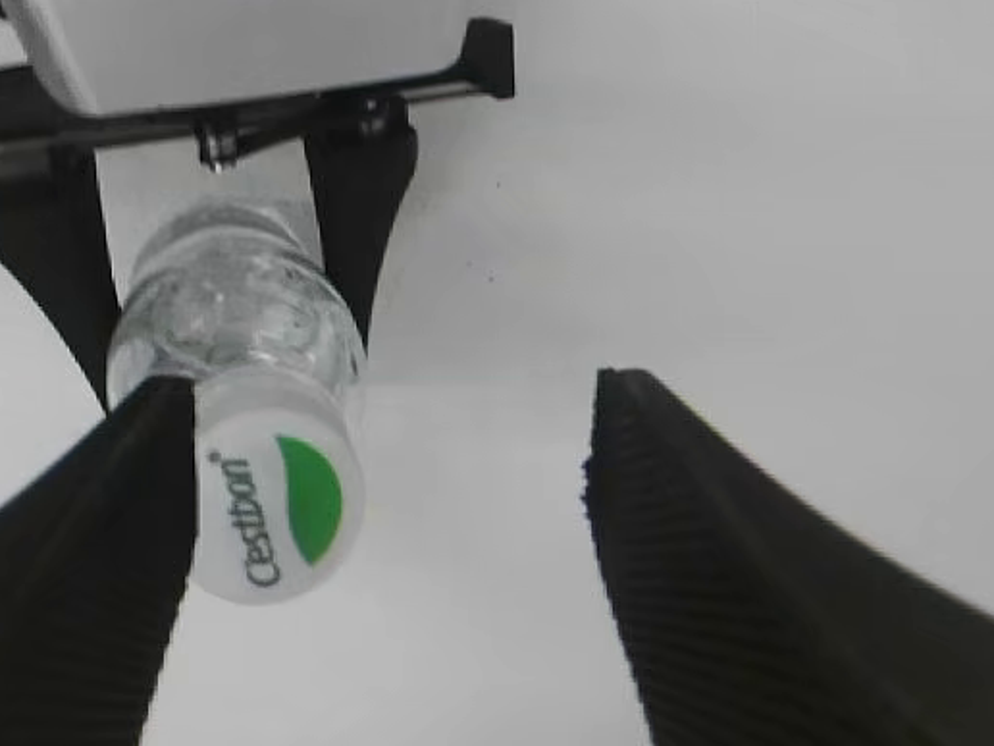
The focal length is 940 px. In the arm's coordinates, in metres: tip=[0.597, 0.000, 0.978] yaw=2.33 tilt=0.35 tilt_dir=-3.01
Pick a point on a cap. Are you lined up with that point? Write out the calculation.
Cap: at (282, 513)
Spot straight below the gripper: (314, 320)
Error right in the picture ≈ -0.013 m
Error up in the picture ≈ -0.018 m
Picture right, in the arm's axes = (cos(yaw), sin(yaw)) = (cos(2.33), sin(2.33)) = (-0.688, 0.725)
Picture up, in the arm's axes = (-sin(yaw), cos(yaw)) = (-0.725, -0.688)
Move = error right × picture right + error up × picture up = -0.013 × (-0.688, 0.725) + (-0.018) × (-0.725, -0.688) = (0.022, 0.003) m
New position = tip + move = (0.597, 0.000) + (0.022, 0.003) = (0.619, 0.003) m
Distance to move = √(0.022² + 0.003²) = 0.022 m
Lined up (within 0.02 m)? 0.022 ≥ 0.02, so no
